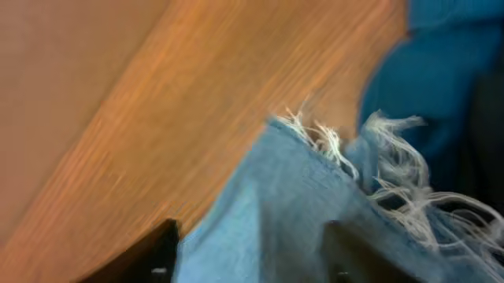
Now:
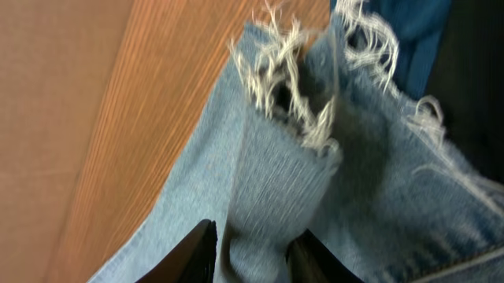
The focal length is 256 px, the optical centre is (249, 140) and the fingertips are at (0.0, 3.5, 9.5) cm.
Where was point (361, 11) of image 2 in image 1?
[393, 134]
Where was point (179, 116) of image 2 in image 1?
[174, 191]
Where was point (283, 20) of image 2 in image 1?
[306, 119]
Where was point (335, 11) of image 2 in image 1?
[365, 127]
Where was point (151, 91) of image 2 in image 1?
[139, 159]
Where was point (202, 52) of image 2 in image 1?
[211, 130]
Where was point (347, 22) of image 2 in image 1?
[380, 139]
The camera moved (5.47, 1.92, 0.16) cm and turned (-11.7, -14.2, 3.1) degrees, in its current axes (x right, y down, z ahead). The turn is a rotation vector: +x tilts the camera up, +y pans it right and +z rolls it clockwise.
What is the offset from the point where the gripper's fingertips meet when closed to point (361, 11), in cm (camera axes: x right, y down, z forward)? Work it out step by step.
Match in image 1: (393, 134)
Lens distortion: small
With the camera's turn undone = (393, 134) rotated by (11.7, 14.2, -3.1) degrees = (497, 62)
Parallax in x = 497 - 361 = 136 px
Pixels from centre = 497 - 249 = 248 px
Depth = (focal length * move right - pixels from centre * move ahead) / parallax = (256 * 5.47 - 248 * 0.16) / 136 = (1400.32 - 39.68) / 136 = 1360.64 / 136 = 10.0 cm
Right of the camera = (x - centre x) * depth / focal length = (361 - 249) * 10.0 / 256 = 4.4 cm
Down from the camera = (y - centre y) * depth / focal length = (11 - 140) * 10.0 / 256 = -5.0 cm
From the fingertips = (right, down, depth) - fingertips = (4.4, -5.0, 10.0) - (0.0, 3.5, 9.5) = (4.4, -8.5, 0.5) cm
Is that point where the fingertips would close? no
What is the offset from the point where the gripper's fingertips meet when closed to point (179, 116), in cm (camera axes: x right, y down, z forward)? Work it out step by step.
Match in image 1: (174, 191)
Lens distortion: small
With the camera's turn undone = (174, 191) rotated by (11.7, 14.2, -3.1) degrees = (242, 139)
Parallax in x = 242 - 179 = 63 px
Pixels from centre = 242 - 249 = -7 px
Depth = (focal length * move right - pixels from centre * move ahead) / parallax = (256 * 5.47 - (-7) * 0.16) / 63 = (1400.32 - (-1.12)) / 63 = 1401.44 / 63 = 22.2 cm
Right of the camera = (x - centre x) * depth / focal length = (179 - 249) * 22.2 / 256 = -6.1 cm
Down from the camera = (y - centre y) * depth / focal length = (116 - 140) * 22.2 / 256 = -2.1 cm
From the fingertips = (right, down, depth) - fingertips = (-6.1, -2.1, 22.2) - (0.0, 3.5, 9.5) = (-6.1, -5.6, 12.7) cm
Is that point where the fingertips would close? no
